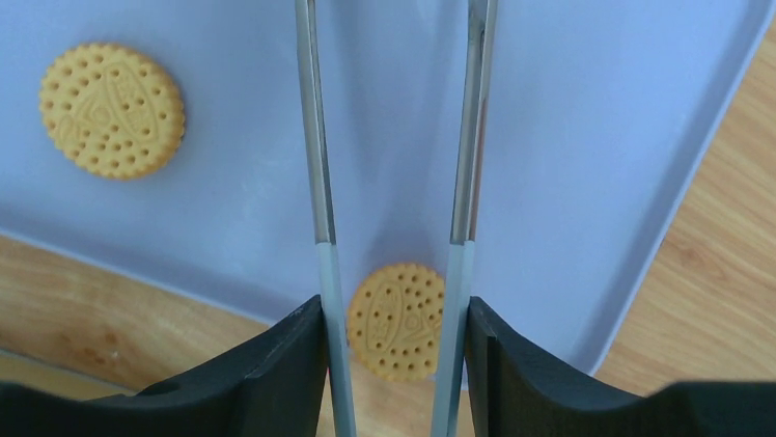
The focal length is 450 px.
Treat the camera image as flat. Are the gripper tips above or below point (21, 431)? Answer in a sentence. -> The gripper tips appear above point (21, 431) in the camera image.
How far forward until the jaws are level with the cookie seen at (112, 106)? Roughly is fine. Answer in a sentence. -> The forward distance from the fingertips along the gripper's pointing direction to the cookie seen at (112, 106) is 6 cm.
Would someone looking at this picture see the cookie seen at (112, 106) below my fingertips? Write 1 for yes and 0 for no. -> 0.
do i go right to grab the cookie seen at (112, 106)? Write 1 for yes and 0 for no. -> 0
